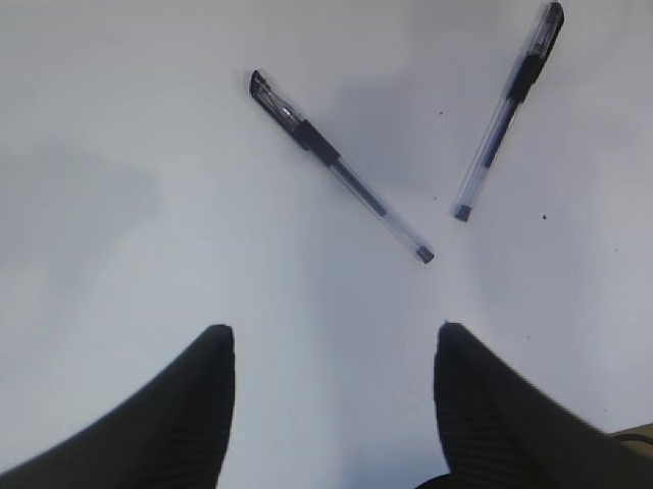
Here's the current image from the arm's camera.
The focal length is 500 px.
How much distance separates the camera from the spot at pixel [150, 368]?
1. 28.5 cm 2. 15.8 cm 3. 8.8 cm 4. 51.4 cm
1
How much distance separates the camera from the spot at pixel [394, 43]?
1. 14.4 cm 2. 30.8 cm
2
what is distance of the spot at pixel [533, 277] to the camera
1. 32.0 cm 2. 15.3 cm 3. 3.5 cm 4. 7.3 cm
1
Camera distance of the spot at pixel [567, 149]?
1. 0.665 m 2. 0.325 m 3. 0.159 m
2
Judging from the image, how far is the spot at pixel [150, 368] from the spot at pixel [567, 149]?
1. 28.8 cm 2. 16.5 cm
1
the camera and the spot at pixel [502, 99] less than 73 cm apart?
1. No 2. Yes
2
